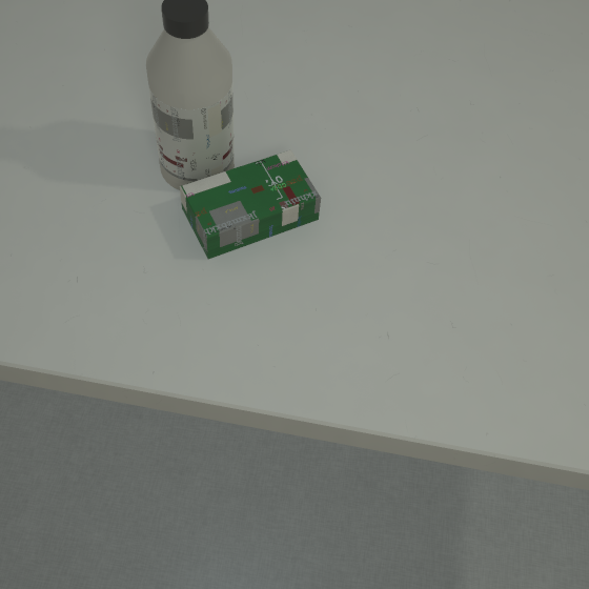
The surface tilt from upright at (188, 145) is 0°.
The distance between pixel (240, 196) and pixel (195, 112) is 72 millimeters.
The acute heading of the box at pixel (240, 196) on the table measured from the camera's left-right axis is 26°.
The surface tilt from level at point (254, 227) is 89°.
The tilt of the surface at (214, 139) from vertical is 0°.
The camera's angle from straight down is 32°.
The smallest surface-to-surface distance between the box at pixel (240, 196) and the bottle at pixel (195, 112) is 7 millimeters.
